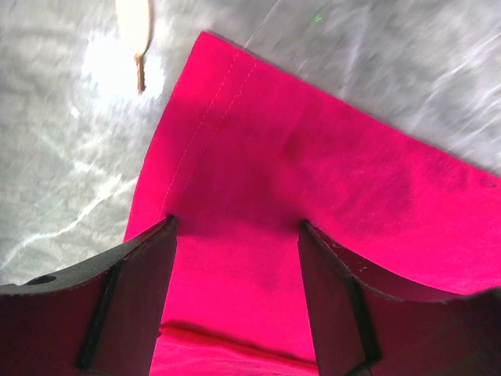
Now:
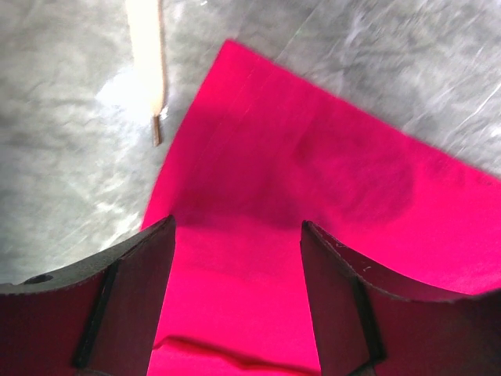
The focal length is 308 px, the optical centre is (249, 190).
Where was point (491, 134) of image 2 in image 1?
out of view
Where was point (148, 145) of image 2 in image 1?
[131, 93]
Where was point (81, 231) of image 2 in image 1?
[57, 194]
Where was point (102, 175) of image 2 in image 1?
[78, 128]
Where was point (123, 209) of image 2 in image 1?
[104, 170]
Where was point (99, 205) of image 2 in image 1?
[76, 164]
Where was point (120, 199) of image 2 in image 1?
[100, 158]
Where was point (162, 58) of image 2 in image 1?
out of view
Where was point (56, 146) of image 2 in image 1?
[24, 89]
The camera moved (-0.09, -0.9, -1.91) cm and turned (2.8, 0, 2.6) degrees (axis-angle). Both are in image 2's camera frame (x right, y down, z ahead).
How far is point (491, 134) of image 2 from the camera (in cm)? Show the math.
Match in image 1: out of view, so can't triangulate
Depth by eye ≈ 13.1 cm
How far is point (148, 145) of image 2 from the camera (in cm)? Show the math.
Match in image 1: (131, 93)
Lens distortion: small
Without the rotation = (131, 93) rotated by (-2.8, 0, -2.6) degrees = (129, 115)
Shift in y = 115 - 145 = -30 px
Pixels from centre = 115 - 190 = -75 px
Depth = (focal length * move down - pixels from centre * move ahead) / shift = (308 * (-0.9) - (-75) * (-1.91)) / (-30) = (-277.2 - 143.25) / (-30) = -420.45 / (-30) = 14.0 cm
